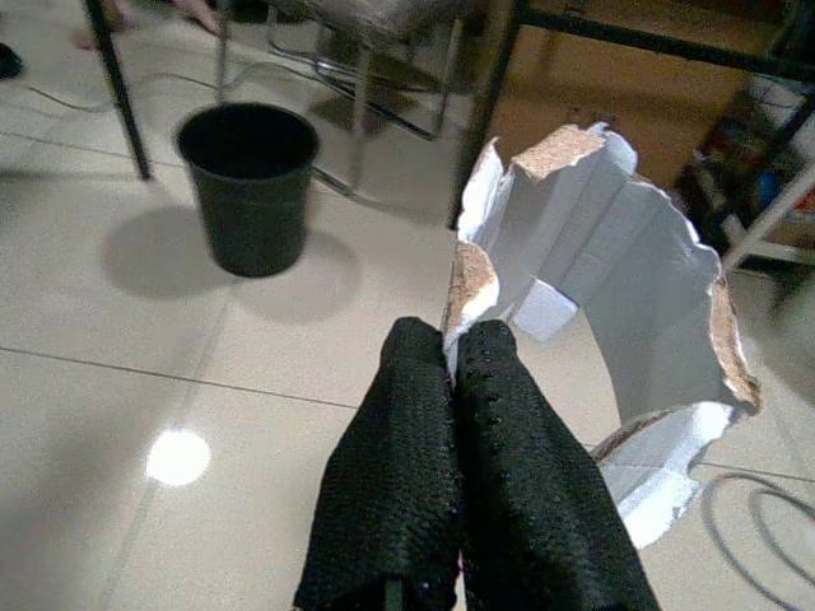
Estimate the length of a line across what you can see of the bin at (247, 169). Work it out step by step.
Real size ≈ 32.1 cm
Endpoints: (247, 103), (247, 276)
Size in the image = 276 − 103 = 173 px
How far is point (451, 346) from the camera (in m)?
0.080
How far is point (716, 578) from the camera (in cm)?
78.1
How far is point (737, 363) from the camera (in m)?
0.105
